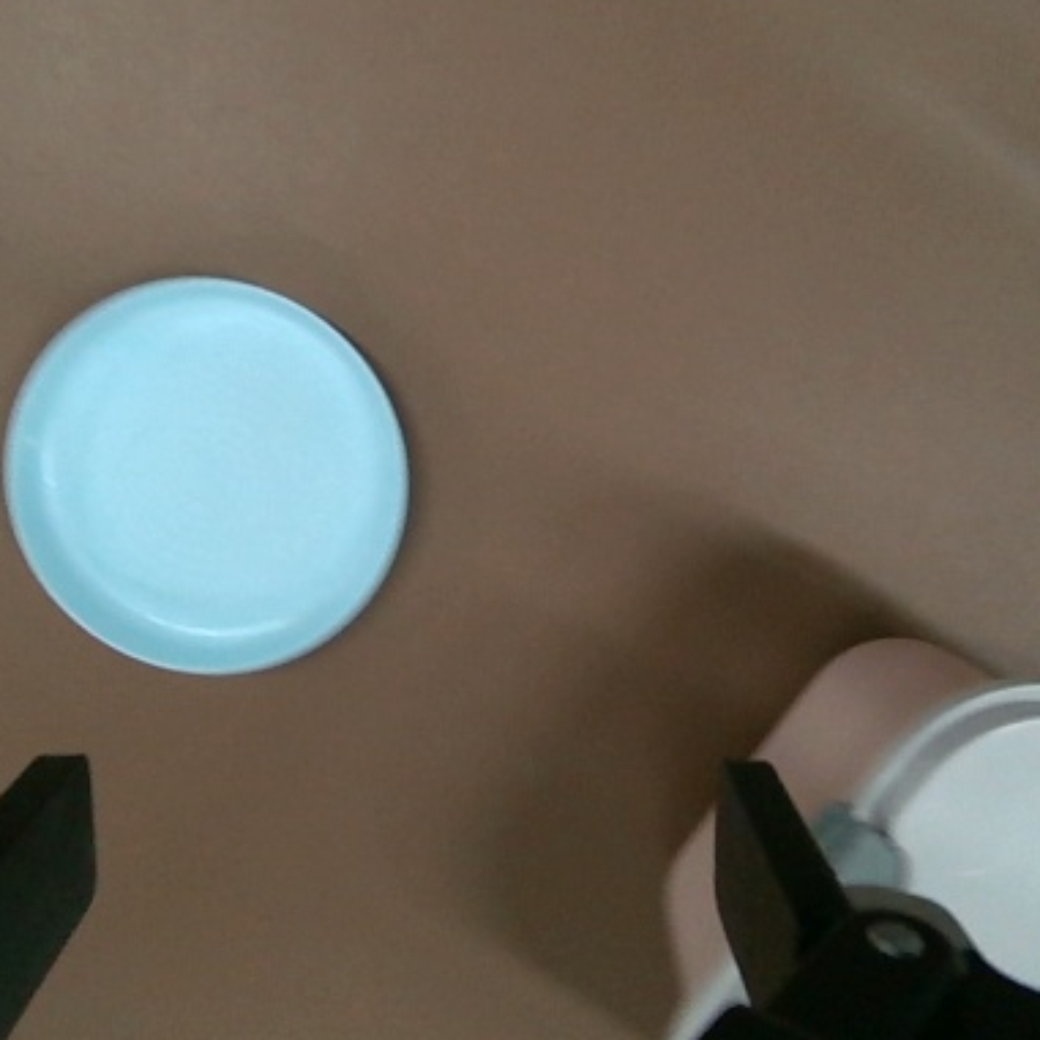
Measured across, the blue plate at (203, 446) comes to 18.7 cm.
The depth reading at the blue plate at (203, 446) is 50.4 cm.
